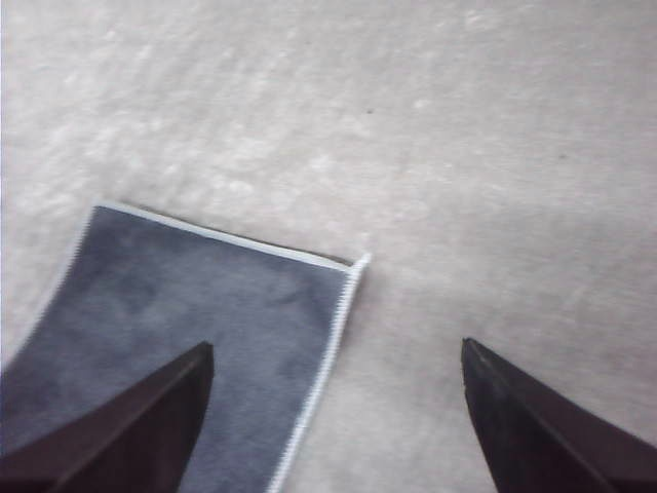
Say how much deeper the spot at pixel (586, 285) sits than the spot at pixel (473, 361). Roughly is fine. 6 in
Say how much deeper the spot at pixel (265, 91) sits than the cloth at (194, 308). Roughly is fine. 3 in
Say how much deeper the spot at pixel (95, 211) sits than the spot at pixel (276, 342). Roughly is fine. 3 in
How far does the spot at pixel (5, 373) lie from the point of view of this shot? Roughly is fine. 14 in
camera to the spot at pixel (67, 317) distance pls
Roughly is fine. 14 in
How far do you reckon the cloth at (194, 308) is from the spot at pixel (586, 285)? Roughly is fine. 10 in
Tell me how far it is between the spot at pixel (265, 91) and the spot at pixel (5, 373). Roughly is fine. 12 in
